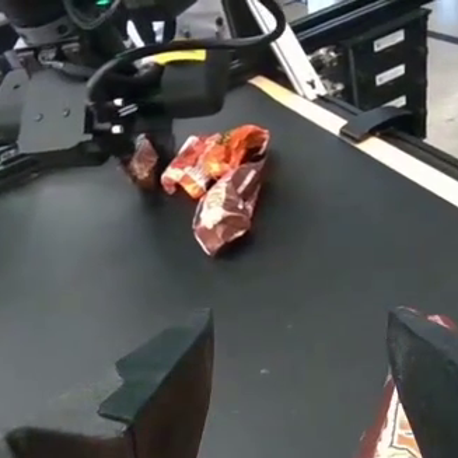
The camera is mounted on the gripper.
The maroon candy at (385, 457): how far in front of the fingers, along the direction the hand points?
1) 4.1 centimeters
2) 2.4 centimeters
1) 4.1 centimeters
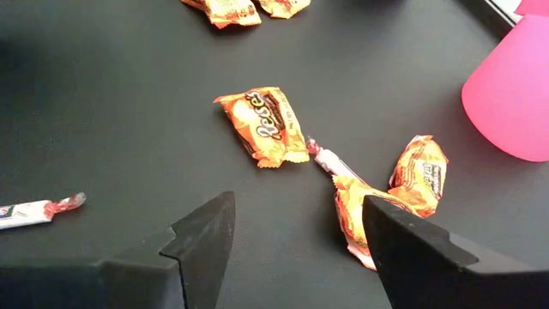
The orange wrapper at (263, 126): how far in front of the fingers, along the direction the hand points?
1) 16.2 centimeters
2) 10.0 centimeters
2) 10.0 centimeters
